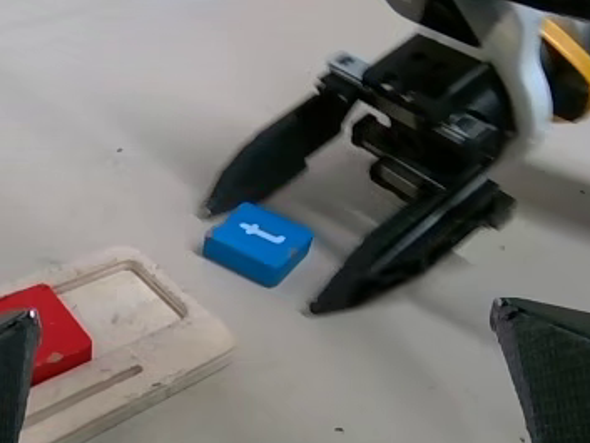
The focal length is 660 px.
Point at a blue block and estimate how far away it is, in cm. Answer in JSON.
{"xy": [261, 244], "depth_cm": 23.2}
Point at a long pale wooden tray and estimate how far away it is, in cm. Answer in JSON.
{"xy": [156, 341], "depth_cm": 19.8}
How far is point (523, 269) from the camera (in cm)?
25.9
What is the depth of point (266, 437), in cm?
17.9
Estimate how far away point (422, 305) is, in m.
0.23
